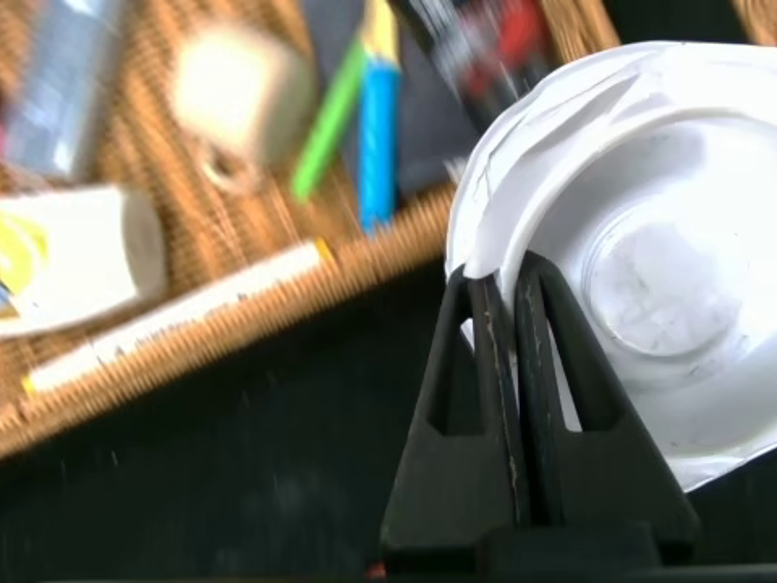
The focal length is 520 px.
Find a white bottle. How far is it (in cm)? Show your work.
Pixel: (55, 251)
Edge pixels: (46, 193), (61, 325)
Size in pixels = √((61 - 46)² + (325 - 193)²) = 133 px
True size ≈ 5.8 cm
Distance from the camera = focal length · true size / size in pixels = 520 · 5.8 / 133 = 22.7 cm
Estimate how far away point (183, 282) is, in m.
0.261
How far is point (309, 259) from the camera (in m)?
0.247
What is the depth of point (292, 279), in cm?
20.3
